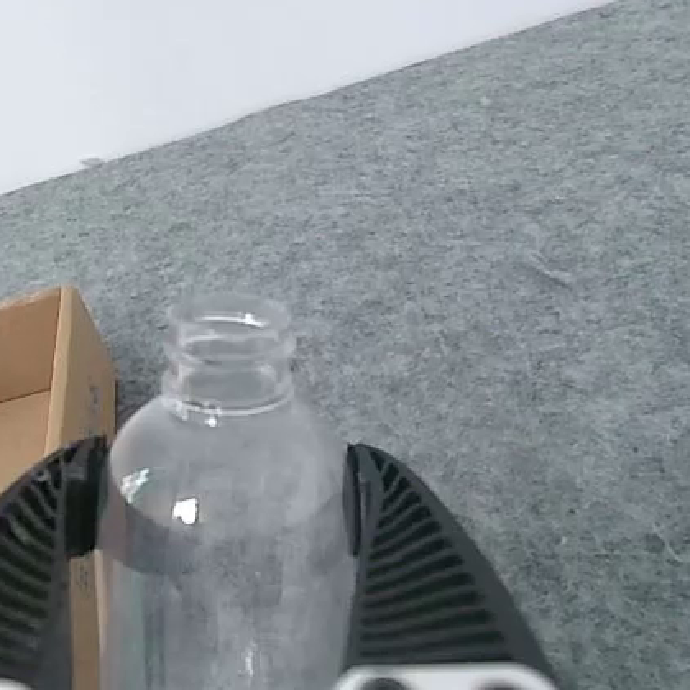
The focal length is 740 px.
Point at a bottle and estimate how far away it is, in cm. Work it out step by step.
Position in the image: (224, 539)
Edge pixels: (104, 498), (342, 498)
Span in pixels = 342 − 104 = 238 px
Physical span ≈ 3.8 cm
Distance = focal length × physical span ÷ span in pixels = 740 × 3.8 ÷ 238 = 11.8 cm
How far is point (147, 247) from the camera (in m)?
0.399
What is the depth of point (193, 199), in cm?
42.4
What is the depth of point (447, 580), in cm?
9.1
